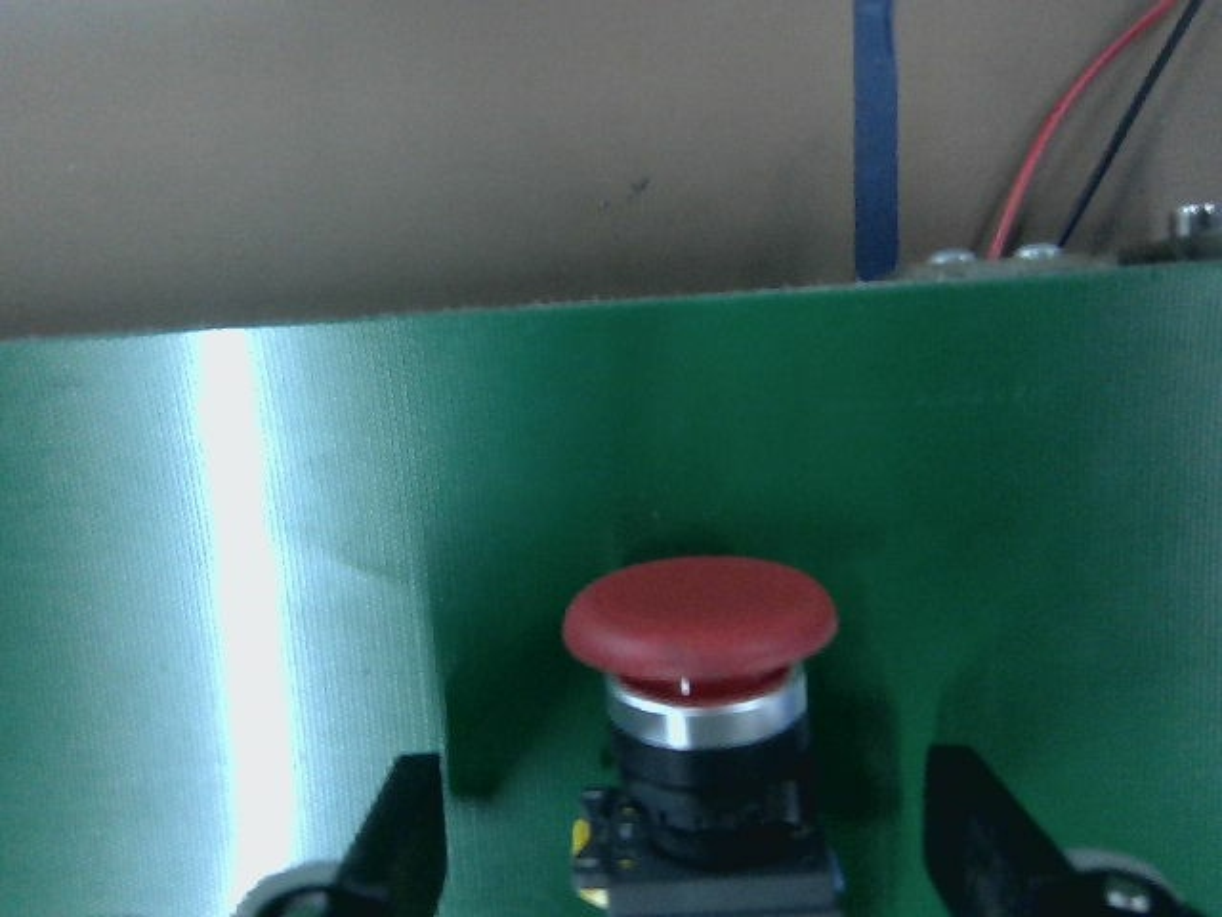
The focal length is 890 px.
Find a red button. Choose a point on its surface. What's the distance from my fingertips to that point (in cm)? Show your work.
Where the fingertips would meet: at (680, 778), depth ≈ 16.0 cm
Red button: at (694, 629), depth ≈ 12.7 cm
Ahead = object depth - fingertip depth = 12.7 - 16.0 = -3.3 cm
Right of the fingertips ≈ 0.0 cm
Down from the fingertips ≈ -3.3 cm
Total distance = sqrt(ahead^2 + right^2 + down^2) = sqrt((-3.3)^2 + 0.0^2 + (-3.3)^2) = 4.7 cm
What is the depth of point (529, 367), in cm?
14.7
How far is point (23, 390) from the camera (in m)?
0.150
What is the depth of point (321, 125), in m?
0.211
